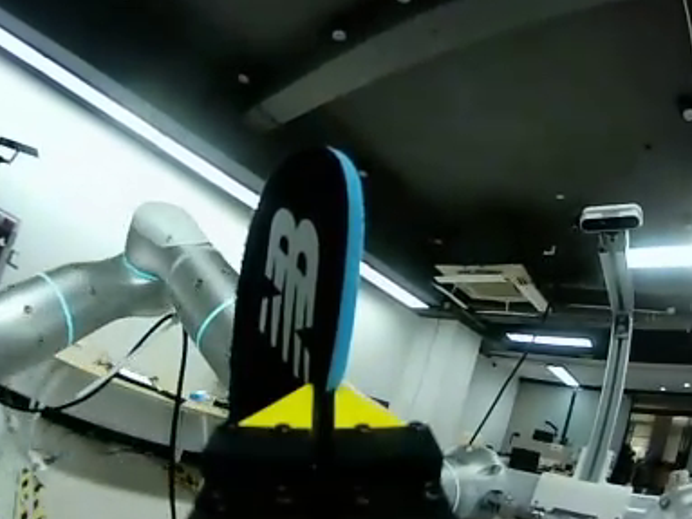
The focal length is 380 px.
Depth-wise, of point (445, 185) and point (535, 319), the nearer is point (445, 185).
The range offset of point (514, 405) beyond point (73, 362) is 14.9 ft.
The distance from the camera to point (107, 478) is 6.4 ft.
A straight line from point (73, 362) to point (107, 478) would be 2.9 ft long.
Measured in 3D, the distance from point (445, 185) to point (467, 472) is 11.3 ft.
